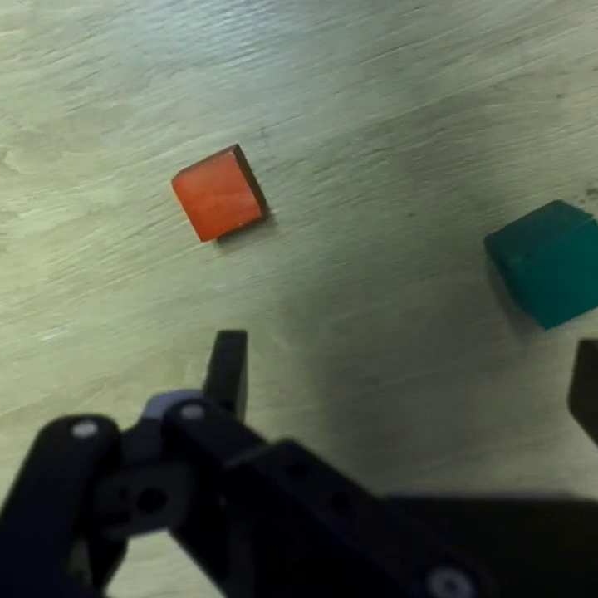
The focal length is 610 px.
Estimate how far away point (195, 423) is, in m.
0.112
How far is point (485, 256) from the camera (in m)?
0.378
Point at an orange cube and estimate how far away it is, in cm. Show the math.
Position in the image: (214, 185)
Endpoints: (185, 211), (254, 178)
Size in pixels = √((254 - 185)² + (211 - 178)²) = 76 px
Actual size ≈ 4.2 cm
Depth = focal length · actual size / size in pixels = 610 · 4.2 / 76 = 33.7 cm
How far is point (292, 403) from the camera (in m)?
0.411
